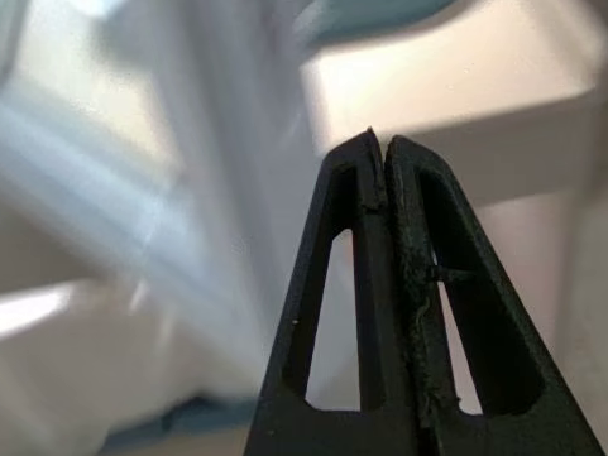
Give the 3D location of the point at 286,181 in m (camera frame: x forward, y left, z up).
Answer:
(0.321, 0.007, 0.018)

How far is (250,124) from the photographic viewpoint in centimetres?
30.1

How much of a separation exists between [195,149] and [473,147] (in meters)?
0.323

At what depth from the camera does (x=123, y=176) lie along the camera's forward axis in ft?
1.544

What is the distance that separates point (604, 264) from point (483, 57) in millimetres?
1008

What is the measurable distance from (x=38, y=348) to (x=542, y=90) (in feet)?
1.861

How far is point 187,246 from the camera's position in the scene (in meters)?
0.420

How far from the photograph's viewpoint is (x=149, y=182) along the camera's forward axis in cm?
46.2

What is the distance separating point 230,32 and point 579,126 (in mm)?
384

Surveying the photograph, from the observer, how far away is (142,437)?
0.978 metres

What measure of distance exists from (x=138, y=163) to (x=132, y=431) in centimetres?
58.0

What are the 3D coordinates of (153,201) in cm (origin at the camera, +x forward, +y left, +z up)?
(45.2, 8.3, 1.5)

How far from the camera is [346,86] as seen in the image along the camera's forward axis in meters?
0.613

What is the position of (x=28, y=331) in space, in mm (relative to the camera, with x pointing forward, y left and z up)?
(842, 282, -105)

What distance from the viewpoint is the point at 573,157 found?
60.8 cm

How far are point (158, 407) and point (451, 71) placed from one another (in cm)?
53.3

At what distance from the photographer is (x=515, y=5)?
0.649 metres

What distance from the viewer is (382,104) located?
0.595 meters
